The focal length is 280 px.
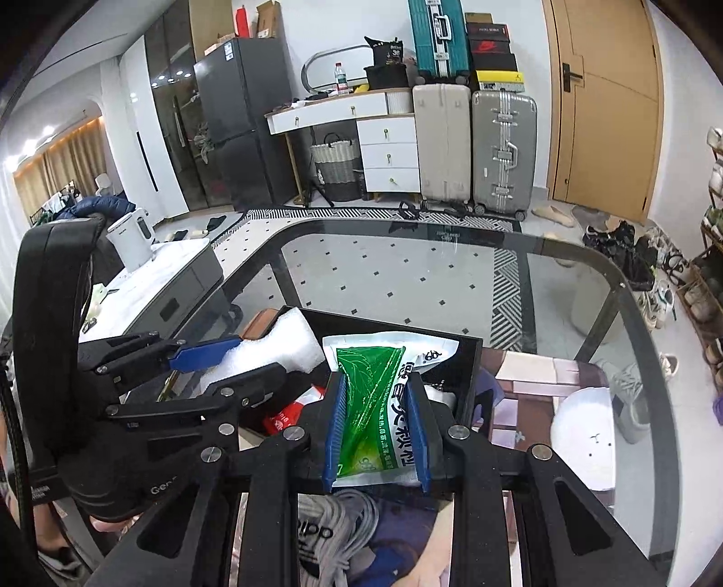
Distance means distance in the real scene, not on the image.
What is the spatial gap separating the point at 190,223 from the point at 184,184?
0.44 metres

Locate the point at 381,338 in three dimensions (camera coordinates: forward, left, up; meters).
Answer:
(0.135, -0.003, -0.012)

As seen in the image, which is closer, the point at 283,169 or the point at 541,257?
the point at 541,257

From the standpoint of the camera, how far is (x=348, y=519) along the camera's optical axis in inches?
5.55

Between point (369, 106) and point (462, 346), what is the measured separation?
1545 millimetres

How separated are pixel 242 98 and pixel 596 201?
2.59 meters

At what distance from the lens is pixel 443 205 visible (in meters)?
1.52

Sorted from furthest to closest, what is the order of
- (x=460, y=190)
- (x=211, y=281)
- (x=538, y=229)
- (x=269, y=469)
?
(x=460, y=190), (x=538, y=229), (x=211, y=281), (x=269, y=469)

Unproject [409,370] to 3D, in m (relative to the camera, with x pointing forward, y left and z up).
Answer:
(0.120, -0.015, -0.025)

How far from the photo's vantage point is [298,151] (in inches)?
69.15

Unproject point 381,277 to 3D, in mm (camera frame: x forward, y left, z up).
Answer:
(465, -11, 59)

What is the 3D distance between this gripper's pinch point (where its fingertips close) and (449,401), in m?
0.11

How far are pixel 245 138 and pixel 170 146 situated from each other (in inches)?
46.02

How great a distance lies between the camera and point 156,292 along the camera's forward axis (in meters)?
0.64

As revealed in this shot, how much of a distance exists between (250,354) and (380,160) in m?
1.58

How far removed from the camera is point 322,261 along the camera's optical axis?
509 millimetres

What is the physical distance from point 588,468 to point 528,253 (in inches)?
15.27

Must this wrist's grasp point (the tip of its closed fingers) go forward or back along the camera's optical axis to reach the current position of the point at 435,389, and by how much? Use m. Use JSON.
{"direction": "forward", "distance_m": 0.095}

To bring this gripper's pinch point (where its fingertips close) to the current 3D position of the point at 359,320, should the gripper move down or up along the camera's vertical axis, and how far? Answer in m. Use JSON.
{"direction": "up", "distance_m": 0.030}

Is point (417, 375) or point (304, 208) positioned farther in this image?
point (304, 208)

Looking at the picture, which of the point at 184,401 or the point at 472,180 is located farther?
the point at 472,180

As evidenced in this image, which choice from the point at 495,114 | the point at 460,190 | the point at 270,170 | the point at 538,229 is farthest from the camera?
the point at 270,170

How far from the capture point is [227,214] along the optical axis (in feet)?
6.77

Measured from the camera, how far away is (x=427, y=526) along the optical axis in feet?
0.52

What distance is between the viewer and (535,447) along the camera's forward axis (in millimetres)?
66

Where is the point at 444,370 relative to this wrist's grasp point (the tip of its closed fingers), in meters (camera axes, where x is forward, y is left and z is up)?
(0.097, -0.058, -0.012)

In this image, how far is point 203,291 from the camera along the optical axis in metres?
0.81
